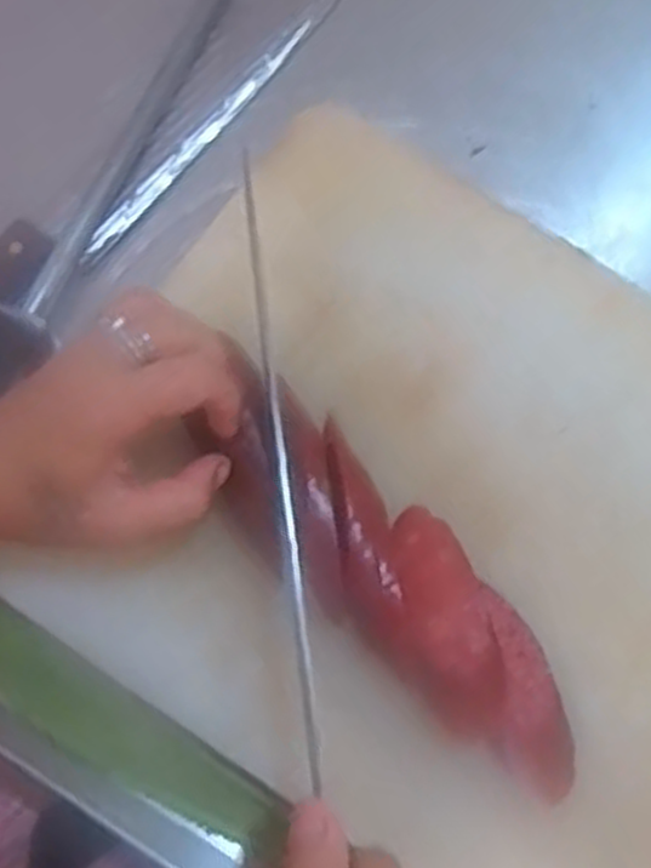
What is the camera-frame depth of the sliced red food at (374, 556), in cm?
41.2
